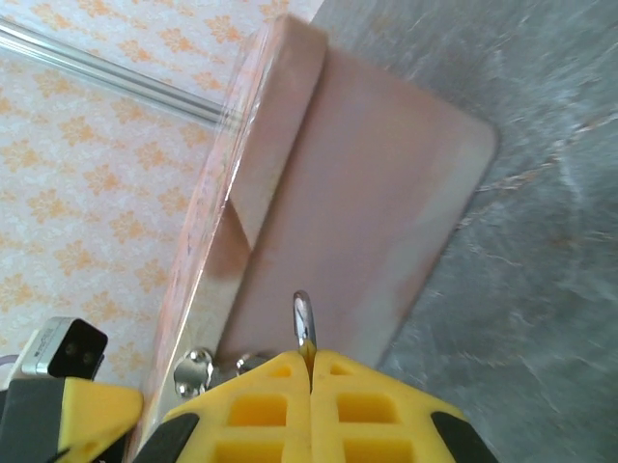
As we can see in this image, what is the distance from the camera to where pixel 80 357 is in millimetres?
273

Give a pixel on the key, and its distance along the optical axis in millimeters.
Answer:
(303,323), 99 millimeters

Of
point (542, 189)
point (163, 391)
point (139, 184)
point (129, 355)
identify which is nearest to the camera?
point (542, 189)

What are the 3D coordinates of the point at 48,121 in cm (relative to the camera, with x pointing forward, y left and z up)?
(64.1, 45.3, 18.4)

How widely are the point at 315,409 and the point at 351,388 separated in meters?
0.010

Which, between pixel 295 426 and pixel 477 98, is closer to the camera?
pixel 295 426

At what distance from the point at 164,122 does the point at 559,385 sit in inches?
29.89

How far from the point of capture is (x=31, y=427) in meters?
0.182

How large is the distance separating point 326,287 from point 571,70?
10.7cm

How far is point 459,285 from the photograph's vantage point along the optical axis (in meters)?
0.135

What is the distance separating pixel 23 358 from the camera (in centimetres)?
25.7

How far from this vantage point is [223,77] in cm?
65.7

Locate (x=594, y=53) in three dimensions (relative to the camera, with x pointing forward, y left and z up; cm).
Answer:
(11.1, -8.4, 5.2)

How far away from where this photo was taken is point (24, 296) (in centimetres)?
58.1

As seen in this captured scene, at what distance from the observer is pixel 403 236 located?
141 mm

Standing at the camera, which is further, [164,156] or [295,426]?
[164,156]

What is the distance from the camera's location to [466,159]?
0.134 m

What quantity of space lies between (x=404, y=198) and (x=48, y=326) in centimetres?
27.3
